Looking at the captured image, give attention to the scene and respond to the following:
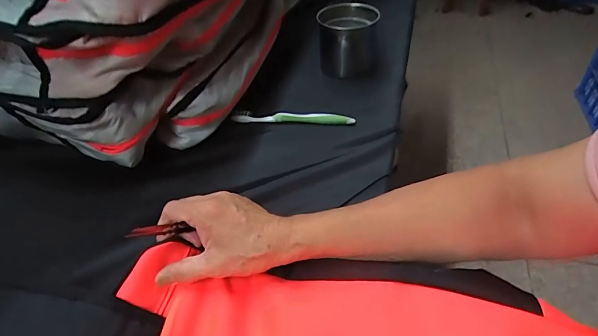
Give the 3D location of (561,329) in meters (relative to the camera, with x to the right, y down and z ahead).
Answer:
(0.206, 0.127, 0.286)

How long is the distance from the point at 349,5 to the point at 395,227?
464 mm

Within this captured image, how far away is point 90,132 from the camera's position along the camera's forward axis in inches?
15.80

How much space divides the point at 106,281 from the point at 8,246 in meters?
0.14

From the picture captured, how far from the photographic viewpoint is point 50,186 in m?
0.48

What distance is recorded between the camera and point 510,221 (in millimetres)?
305

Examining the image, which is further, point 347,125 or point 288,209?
point 347,125

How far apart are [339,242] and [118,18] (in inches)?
11.55

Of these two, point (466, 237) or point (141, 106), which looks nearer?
point (466, 237)

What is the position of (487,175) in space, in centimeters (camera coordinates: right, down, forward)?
(16.6, 0.7, 32.0)

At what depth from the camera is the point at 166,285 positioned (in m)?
0.33

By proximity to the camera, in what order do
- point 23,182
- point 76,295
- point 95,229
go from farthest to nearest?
point 23,182 → point 95,229 → point 76,295

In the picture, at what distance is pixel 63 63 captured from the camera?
412 millimetres

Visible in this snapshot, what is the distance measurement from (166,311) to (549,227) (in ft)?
1.09

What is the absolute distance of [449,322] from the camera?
0.30m

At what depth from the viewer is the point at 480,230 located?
0.31 m

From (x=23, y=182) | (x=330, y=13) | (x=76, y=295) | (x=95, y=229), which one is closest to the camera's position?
(x=76, y=295)

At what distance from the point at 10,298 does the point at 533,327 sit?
1.428 feet

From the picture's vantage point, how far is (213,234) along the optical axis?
1.063 ft

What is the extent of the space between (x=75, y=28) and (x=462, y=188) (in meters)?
0.39

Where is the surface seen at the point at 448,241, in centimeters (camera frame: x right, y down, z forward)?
(13.3, 6.5, 32.3)

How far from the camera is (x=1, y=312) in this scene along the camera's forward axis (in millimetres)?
307
